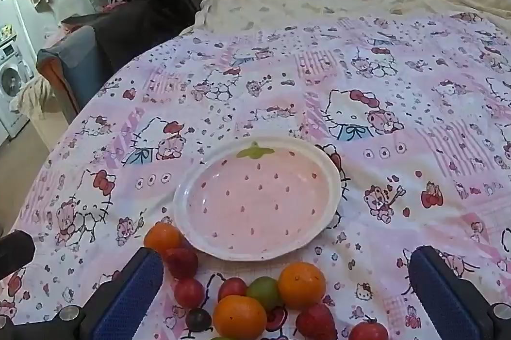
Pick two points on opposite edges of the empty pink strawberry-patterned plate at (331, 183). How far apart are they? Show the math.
Actual span: about 19.7 cm
Edges: (175, 218), (340, 178)
Span in pixels = sqrt((340 - 175)^2 + (218 - 178)^2) = 170 px
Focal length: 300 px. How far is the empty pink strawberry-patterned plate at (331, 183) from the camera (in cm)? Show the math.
Depth = focal length * actual span / span in pixels = 300 * 19.7 / 170 = 34.8 cm
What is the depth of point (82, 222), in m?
0.349
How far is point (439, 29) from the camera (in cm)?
71.6
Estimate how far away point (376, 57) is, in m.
0.584
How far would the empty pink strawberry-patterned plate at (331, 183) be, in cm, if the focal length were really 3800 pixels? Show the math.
Depth = focal length * actual span / span in pixels = 3800 * 19.7 / 170 = 440.4 cm
